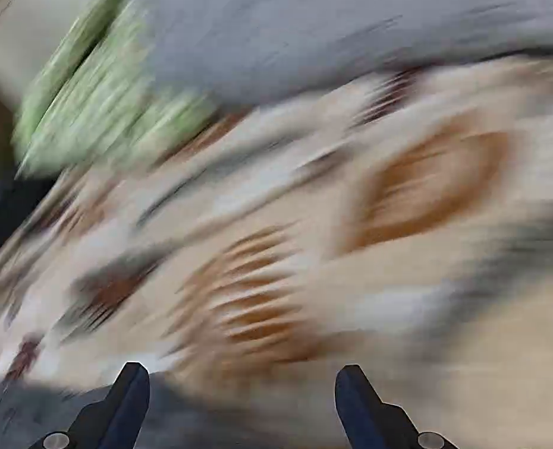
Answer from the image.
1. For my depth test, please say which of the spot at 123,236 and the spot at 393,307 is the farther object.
the spot at 123,236
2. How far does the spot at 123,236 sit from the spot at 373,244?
30.4 cm
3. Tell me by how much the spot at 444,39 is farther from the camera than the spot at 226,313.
5.5 cm
